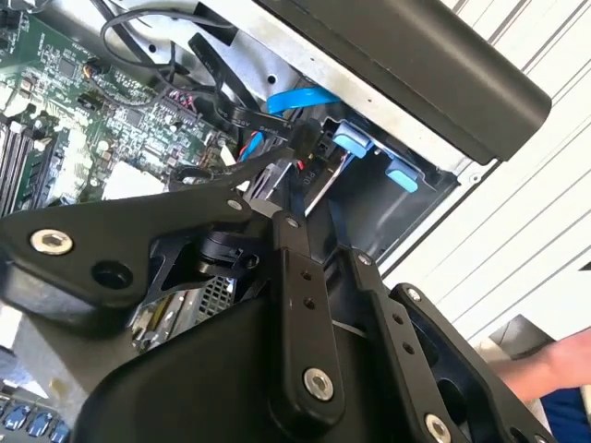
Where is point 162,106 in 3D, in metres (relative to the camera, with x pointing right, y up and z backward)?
(-0.106, 0.092, -0.295)

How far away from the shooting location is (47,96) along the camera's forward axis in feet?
0.97

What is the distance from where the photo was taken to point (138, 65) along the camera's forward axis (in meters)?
0.28

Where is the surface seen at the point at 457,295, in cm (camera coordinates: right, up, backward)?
(18.9, -8.8, -42.2)

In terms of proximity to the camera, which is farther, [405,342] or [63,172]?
[63,172]

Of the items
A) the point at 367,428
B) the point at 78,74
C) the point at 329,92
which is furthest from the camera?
the point at 78,74

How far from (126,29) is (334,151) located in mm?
212

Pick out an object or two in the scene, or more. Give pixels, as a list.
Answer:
- black wire plug (309, 138)

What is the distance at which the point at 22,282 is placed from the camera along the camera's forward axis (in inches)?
2.43

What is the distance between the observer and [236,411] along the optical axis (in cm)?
6.2

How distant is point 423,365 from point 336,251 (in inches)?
2.10

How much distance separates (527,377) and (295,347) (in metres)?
0.69

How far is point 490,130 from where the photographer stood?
5.92 inches

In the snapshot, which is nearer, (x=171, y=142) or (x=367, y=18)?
(x=367, y=18)

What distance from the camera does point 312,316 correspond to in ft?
0.27

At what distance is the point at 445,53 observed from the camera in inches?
5.44

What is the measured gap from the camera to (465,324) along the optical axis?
447 millimetres

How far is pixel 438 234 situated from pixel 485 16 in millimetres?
200
